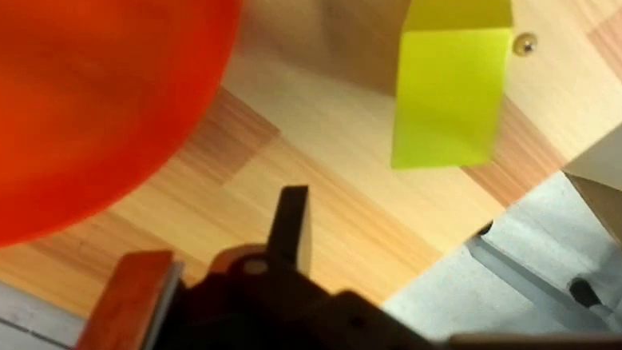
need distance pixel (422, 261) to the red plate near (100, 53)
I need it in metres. About 0.141 m.
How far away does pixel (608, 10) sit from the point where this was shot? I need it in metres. About 0.180 m.
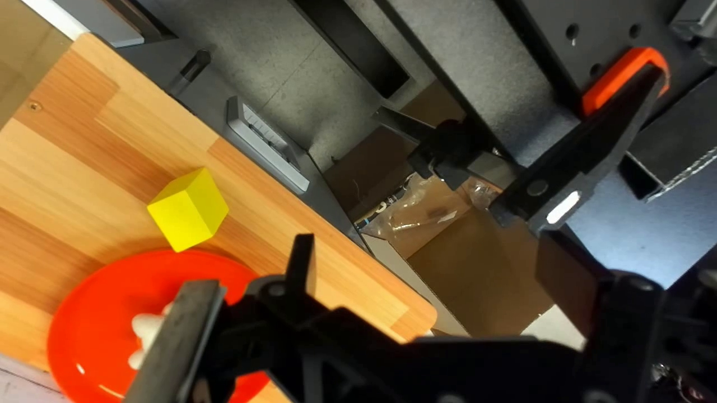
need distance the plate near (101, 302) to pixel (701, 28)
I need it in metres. About 0.421 m.
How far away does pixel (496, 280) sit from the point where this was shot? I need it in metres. About 0.848 m.
